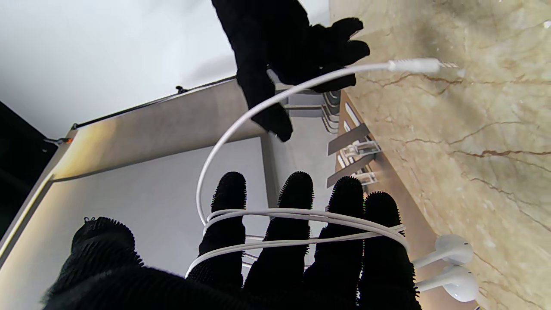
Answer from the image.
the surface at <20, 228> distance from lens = 72.4 centimeters.
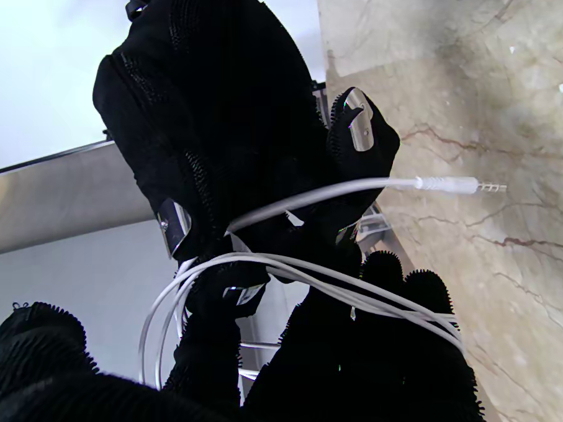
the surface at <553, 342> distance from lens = 26.0 centimeters.
